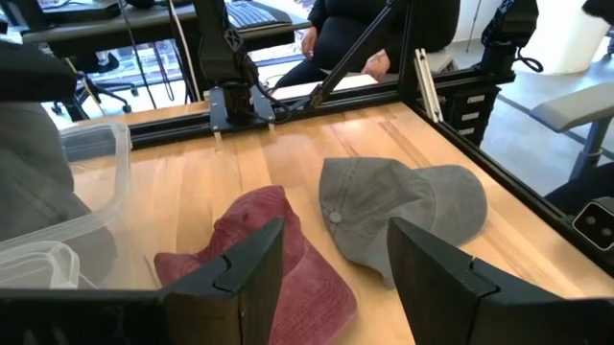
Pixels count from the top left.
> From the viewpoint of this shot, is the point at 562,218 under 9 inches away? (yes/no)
No
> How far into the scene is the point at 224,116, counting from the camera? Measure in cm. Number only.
62.3
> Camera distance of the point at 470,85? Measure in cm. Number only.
70.0
